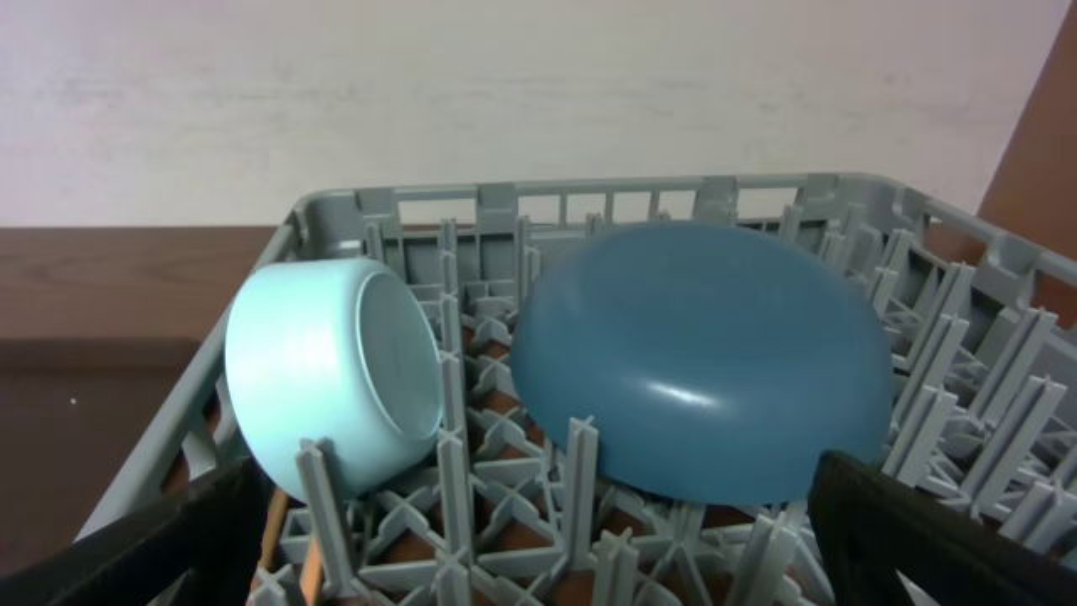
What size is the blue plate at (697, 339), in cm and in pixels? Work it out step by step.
Physical size ~ 17.4 cm
Edge pixels: (515, 337), (890, 388)
Apparent size = sqrt((890 - 515)**2 + (388 - 337)**2) = 378 px
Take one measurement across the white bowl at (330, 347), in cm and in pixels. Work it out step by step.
Physical size ~ 10.0 cm
Edge pixels: (325, 262), (343, 495)
Apparent size = sqrt((343 - 325)**2 + (495 - 262)**2) = 234 px
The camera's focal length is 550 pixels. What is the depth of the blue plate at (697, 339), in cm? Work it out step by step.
Distance = focal length * physical size / apparent size = 550 * 17.4 / 378 = 25.3 cm
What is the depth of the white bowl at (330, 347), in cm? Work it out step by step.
Distance = focal length * physical size / apparent size = 550 * 10.0 / 234 = 23.5 cm
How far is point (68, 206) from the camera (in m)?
0.597
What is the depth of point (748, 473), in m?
0.219
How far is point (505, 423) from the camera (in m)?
0.316
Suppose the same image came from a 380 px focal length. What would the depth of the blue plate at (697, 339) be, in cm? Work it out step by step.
Distance = focal length * physical size / apparent size = 380 * 17.4 / 378 = 17.5 cm
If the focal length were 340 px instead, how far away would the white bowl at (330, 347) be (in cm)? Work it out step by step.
Distance = focal length * physical size / apparent size = 340 * 10.0 / 234 = 14.5 cm
